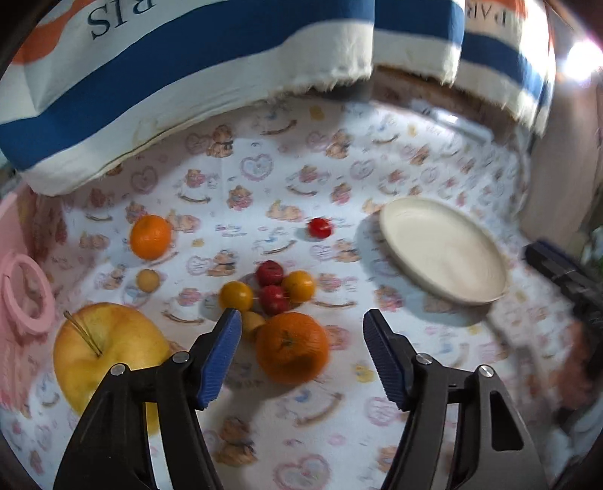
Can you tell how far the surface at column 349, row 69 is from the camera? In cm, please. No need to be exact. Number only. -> 12
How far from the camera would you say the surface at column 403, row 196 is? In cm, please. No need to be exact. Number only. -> 33
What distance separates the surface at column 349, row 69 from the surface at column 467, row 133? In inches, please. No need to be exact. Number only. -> 11
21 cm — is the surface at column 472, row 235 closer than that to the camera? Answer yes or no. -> no
